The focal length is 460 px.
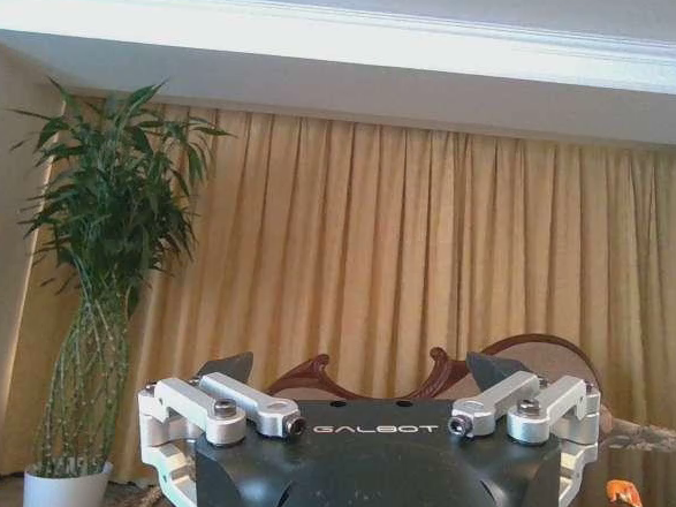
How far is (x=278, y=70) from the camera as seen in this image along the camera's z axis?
2.294 metres

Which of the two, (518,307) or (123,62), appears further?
(518,307)

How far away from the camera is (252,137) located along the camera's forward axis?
288.0 cm

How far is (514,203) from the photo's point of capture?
9.512 ft

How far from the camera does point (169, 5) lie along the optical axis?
2140 mm

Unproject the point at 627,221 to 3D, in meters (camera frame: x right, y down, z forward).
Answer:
(1.849, -0.203, 2.886)

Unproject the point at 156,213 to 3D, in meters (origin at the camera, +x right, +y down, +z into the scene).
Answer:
(-0.768, -0.168, 1.916)

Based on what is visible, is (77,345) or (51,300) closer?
(77,345)

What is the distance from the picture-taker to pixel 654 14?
197.6cm

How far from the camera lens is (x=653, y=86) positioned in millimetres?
2158

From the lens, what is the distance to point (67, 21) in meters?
2.130

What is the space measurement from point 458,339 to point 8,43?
9.423 ft

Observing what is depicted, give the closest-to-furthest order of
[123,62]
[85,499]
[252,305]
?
[85,499]
[123,62]
[252,305]

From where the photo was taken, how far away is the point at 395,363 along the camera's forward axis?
8.779 ft

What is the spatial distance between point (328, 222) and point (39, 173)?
1741 mm

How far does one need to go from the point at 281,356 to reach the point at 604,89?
2.194 metres

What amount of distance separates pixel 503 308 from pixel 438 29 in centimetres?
163.6

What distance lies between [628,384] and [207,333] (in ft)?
8.277

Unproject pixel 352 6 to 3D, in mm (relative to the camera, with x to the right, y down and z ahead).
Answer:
(70, -1152, 2113)

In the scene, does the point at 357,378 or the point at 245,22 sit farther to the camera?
the point at 357,378

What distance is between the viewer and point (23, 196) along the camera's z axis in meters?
2.574

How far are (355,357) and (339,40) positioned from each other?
170.6cm

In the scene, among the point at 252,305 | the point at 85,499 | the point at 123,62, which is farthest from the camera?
the point at 252,305
